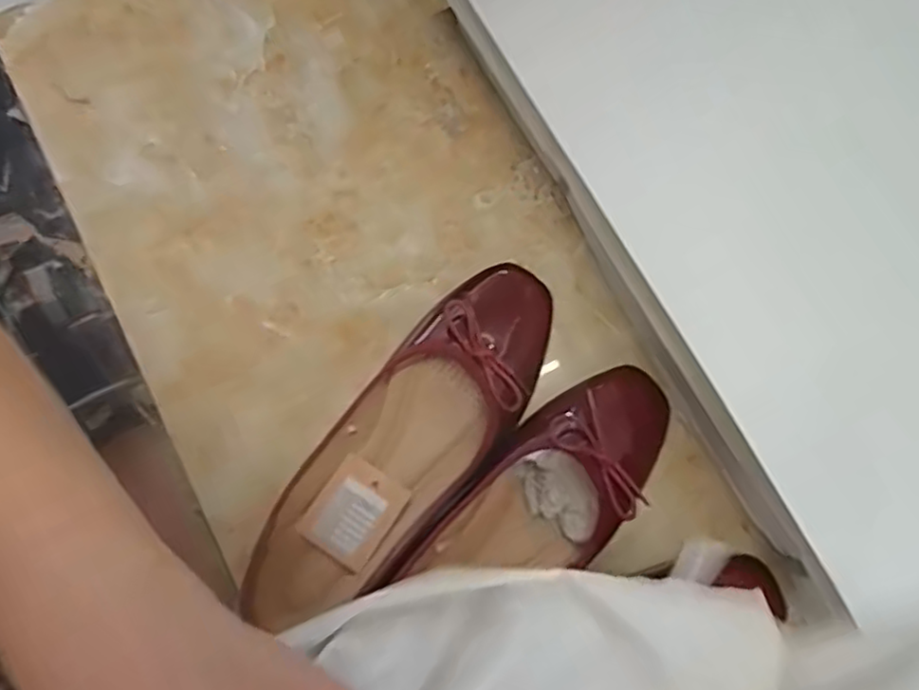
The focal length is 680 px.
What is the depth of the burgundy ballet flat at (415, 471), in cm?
39.4
